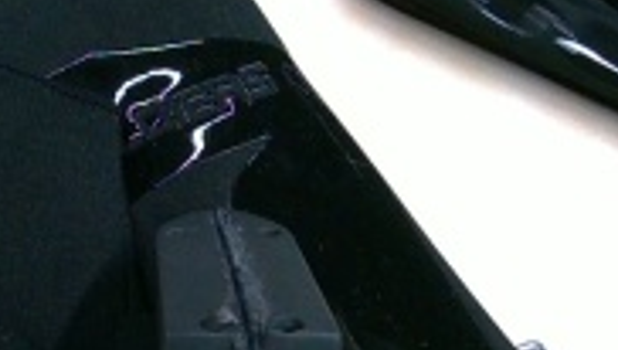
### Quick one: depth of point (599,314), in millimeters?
144

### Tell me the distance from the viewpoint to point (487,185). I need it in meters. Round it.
0.15

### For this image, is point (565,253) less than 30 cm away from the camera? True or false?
true

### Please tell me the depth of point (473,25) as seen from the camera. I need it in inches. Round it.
6

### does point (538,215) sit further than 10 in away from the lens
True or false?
false

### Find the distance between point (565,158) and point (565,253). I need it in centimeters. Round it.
2

